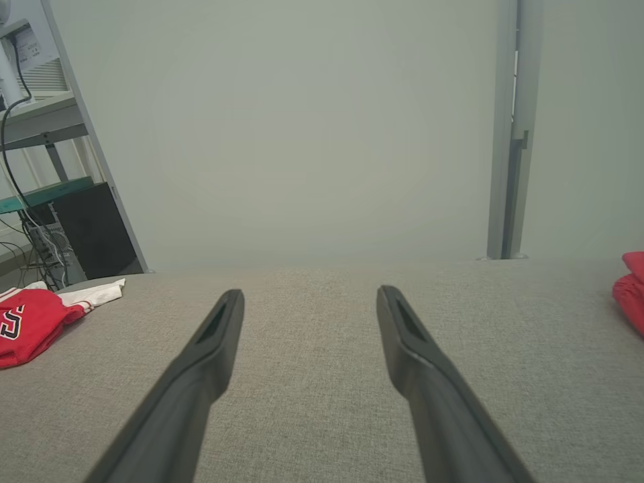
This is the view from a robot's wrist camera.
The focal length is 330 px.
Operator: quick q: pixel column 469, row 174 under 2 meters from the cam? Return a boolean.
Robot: True
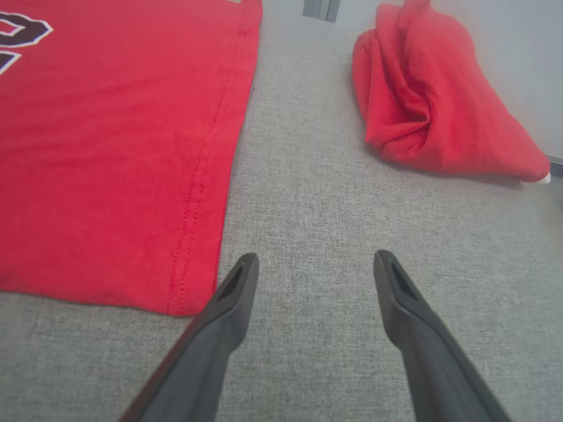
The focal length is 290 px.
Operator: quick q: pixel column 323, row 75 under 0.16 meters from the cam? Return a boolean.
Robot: False
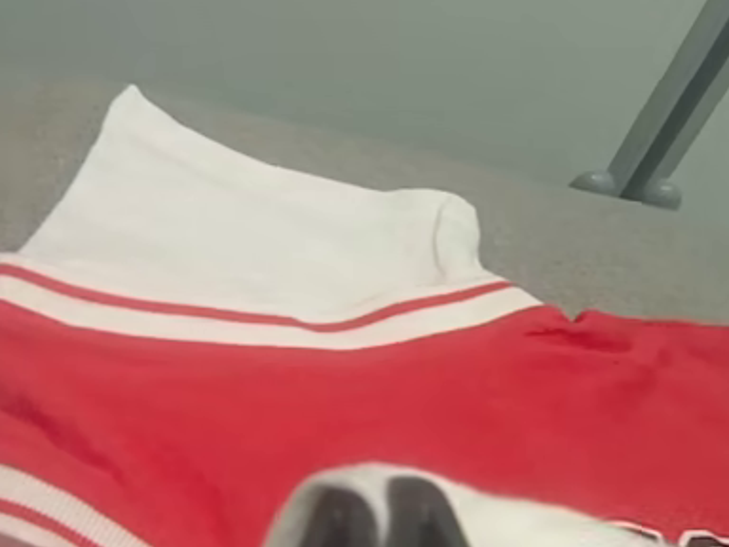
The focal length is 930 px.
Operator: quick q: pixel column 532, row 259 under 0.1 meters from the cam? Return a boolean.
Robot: False
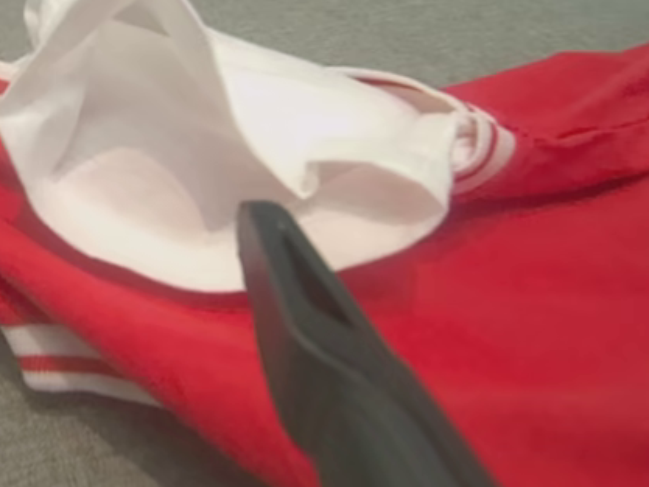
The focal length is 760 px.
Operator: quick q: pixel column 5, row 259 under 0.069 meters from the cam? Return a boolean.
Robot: False
